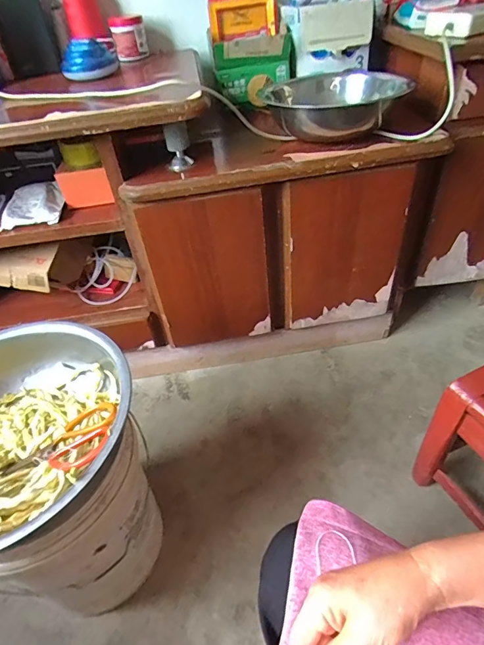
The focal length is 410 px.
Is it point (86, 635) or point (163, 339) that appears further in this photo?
point (163, 339)

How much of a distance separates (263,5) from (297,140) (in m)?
0.36

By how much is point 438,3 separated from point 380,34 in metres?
0.14

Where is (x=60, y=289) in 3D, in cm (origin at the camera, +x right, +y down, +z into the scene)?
(-43.9, -7.9, 98.3)

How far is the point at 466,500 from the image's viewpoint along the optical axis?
733mm

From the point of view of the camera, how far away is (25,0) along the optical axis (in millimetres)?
826

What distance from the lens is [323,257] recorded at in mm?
908

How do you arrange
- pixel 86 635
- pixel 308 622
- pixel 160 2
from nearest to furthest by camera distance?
pixel 308 622, pixel 86 635, pixel 160 2

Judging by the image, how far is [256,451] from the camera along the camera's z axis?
92.6 centimetres

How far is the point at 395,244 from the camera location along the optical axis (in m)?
0.94

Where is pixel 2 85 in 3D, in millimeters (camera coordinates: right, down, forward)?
(-526, -523, 896)

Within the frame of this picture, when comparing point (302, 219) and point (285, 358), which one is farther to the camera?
point (285, 358)

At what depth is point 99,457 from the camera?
0.48 m

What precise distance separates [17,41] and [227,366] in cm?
88.2

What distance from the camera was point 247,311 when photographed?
3.246 feet

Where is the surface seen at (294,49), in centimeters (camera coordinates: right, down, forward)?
(11.7, -60.3, 89.9)

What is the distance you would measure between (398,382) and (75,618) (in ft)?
2.78

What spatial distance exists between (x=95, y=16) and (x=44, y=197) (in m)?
0.43

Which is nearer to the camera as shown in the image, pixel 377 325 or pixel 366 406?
pixel 366 406

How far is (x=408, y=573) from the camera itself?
303 mm

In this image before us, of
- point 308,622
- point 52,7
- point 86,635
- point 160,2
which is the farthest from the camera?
point 160,2

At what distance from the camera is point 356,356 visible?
110.0 centimetres

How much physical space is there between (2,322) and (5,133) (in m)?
0.46
